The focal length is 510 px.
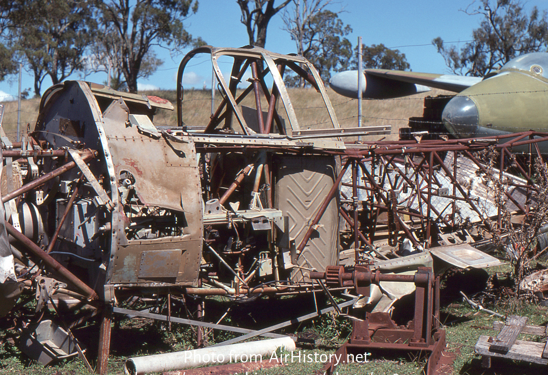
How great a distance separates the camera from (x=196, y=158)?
6.05m

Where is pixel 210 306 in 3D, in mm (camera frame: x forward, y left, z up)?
(8596, 1074, -2000)

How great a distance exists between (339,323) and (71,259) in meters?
3.86

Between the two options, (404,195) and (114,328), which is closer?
(114,328)

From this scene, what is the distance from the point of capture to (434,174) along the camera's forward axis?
11.3 metres

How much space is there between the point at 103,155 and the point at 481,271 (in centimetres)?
721

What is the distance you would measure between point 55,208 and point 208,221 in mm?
2356

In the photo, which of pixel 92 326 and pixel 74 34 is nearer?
pixel 92 326

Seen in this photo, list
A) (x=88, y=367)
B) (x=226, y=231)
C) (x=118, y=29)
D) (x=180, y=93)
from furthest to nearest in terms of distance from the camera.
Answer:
(x=118, y=29)
(x=180, y=93)
(x=226, y=231)
(x=88, y=367)

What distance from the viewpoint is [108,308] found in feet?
18.9

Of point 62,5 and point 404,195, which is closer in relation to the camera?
point 404,195

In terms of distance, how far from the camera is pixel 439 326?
7208 mm

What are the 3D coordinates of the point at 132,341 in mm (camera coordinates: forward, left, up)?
(6993, 1927, -2101)

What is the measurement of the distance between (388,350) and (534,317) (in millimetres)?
3084

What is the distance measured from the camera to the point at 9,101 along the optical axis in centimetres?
3971

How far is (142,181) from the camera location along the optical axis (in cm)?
561

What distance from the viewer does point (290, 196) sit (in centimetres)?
719

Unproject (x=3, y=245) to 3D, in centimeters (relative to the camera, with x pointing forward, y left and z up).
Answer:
(490, 258, -56)

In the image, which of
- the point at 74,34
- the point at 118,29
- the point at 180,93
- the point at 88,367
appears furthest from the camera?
the point at 74,34

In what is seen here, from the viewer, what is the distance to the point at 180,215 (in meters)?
5.83

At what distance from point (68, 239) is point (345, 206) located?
553 cm

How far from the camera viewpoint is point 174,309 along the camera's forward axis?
8153 mm

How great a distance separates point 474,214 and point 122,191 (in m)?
8.10
